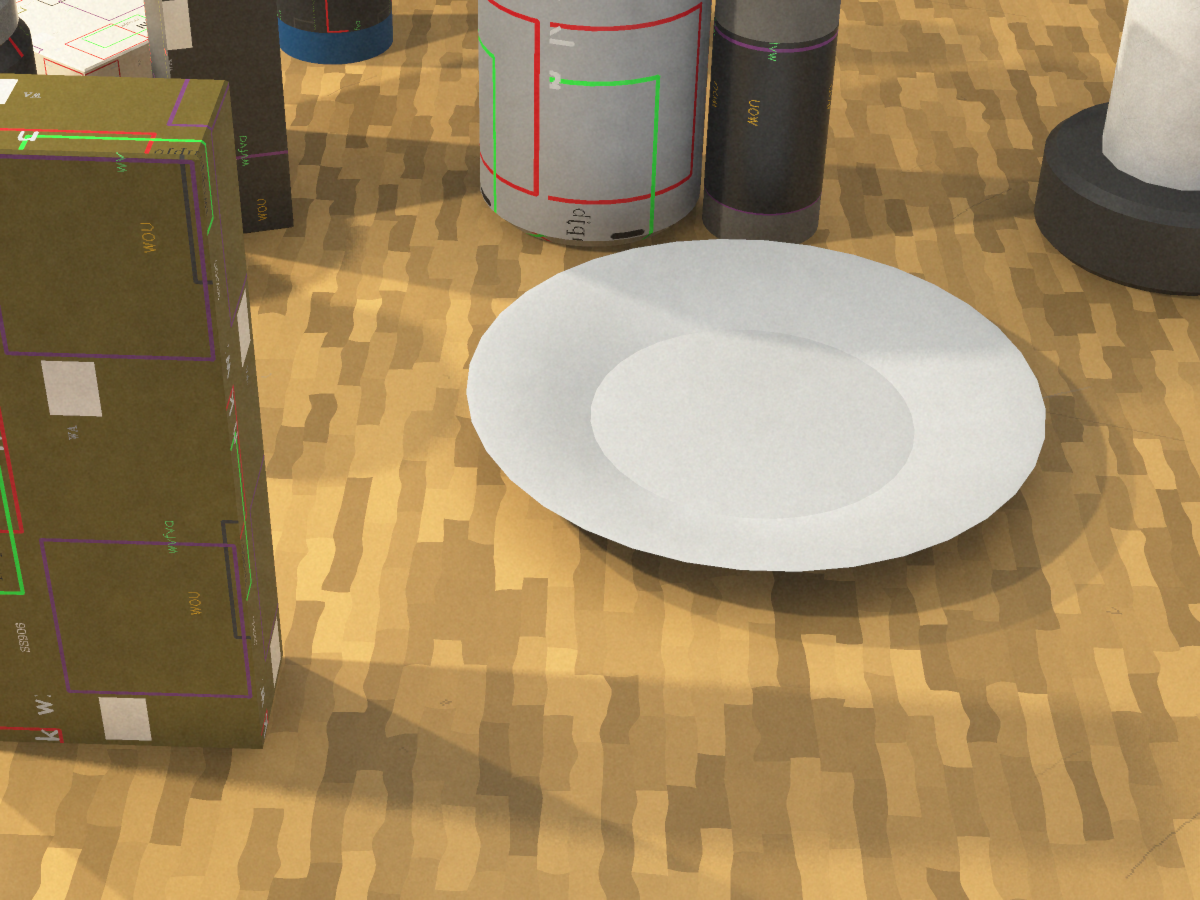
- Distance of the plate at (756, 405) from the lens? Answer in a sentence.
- That's 67.6 centimetres.
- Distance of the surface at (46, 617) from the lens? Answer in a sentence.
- That's 51.8 centimetres.
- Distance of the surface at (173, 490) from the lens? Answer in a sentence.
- That's 49.3 centimetres.
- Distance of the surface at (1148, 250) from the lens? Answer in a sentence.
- That's 73.5 centimetres.
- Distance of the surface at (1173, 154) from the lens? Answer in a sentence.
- That's 73.3 centimetres.
